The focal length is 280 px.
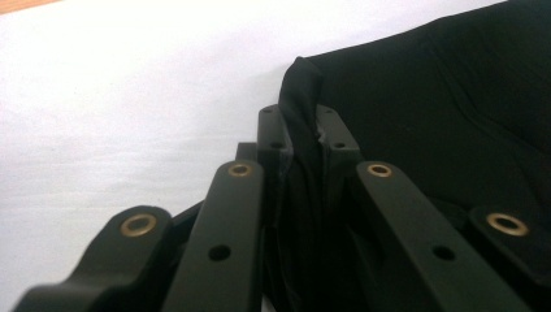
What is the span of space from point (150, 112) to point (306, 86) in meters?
0.063

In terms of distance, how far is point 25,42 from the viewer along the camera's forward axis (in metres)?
0.116

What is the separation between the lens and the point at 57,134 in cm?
10.1

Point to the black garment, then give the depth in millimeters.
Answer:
[302,98], 108 millimeters

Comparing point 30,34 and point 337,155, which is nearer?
point 337,155

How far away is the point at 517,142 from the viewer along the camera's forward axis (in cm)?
11.9

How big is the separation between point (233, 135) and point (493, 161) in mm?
105

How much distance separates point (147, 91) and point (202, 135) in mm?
30

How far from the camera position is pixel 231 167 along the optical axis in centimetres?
7.9

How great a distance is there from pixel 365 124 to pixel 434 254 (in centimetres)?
7.2

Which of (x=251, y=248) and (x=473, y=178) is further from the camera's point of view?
(x=473, y=178)

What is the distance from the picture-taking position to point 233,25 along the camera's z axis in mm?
138

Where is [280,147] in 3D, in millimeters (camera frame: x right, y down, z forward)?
(1, -3, 86)

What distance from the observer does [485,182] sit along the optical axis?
0.355 ft

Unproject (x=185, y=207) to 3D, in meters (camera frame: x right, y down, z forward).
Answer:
(-0.031, 0.017, 0.096)

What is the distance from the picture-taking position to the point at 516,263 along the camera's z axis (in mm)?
53

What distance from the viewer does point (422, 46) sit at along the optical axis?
148 mm

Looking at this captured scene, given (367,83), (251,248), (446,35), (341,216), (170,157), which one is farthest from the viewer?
(446,35)
